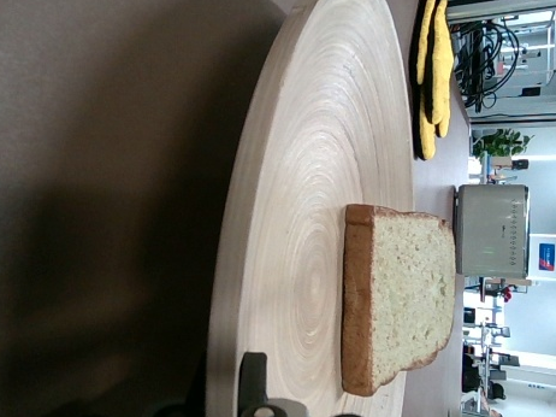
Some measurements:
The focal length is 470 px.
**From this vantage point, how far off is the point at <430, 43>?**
61.3 centimeters.

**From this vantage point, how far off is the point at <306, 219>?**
22.7 centimeters.

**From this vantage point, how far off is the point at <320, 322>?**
25.5 centimeters.

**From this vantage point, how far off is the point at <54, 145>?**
11.3 centimeters.

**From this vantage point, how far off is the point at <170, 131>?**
15.6 centimeters.

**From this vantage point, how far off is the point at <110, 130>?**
13.1 centimeters.

